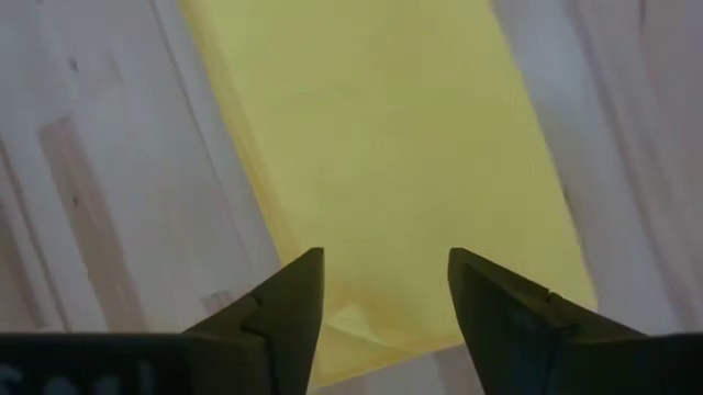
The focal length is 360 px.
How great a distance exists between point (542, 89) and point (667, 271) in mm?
97

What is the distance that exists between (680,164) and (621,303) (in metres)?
0.066

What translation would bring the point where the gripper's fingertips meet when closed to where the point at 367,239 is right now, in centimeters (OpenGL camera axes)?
(-0.3, -0.3, -8.3)

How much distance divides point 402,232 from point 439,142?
0.162 feet

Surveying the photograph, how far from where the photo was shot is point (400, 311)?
19.0cm

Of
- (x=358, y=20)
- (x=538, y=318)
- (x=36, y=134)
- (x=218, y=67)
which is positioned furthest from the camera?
(x=36, y=134)

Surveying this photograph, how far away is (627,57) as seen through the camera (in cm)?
15.0

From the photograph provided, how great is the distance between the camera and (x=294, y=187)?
0.660 feet

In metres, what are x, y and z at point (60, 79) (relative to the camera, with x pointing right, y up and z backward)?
(-0.201, 0.083, -0.244)

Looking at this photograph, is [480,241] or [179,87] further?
[179,87]

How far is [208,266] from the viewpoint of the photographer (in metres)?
0.224

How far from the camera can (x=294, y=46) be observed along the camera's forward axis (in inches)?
7.57

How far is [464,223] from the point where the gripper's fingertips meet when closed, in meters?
0.081

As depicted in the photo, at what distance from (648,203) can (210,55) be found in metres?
0.236

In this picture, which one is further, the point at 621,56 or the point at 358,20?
the point at 358,20

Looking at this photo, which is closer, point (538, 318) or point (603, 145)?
point (538, 318)

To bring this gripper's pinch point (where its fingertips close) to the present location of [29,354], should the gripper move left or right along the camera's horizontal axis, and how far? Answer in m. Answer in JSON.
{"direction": "left", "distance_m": 0.043}

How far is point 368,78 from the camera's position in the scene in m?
0.183

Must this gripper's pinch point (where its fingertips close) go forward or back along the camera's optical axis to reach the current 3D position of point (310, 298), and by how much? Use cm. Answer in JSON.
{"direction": "back", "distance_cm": 2.6}

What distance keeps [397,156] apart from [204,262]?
138 millimetres

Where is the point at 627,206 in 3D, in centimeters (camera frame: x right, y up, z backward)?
(12.2, -0.3, -15.6)

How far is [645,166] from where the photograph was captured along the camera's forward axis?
15.3 centimetres

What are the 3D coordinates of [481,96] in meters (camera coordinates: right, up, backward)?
(0.061, 0.049, -0.168)

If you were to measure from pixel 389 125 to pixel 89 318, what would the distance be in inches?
10.17

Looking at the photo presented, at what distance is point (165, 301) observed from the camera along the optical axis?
23.7 cm

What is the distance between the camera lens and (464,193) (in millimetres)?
175

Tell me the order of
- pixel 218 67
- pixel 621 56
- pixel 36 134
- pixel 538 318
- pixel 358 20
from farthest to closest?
pixel 36 134 > pixel 218 67 > pixel 358 20 > pixel 621 56 > pixel 538 318
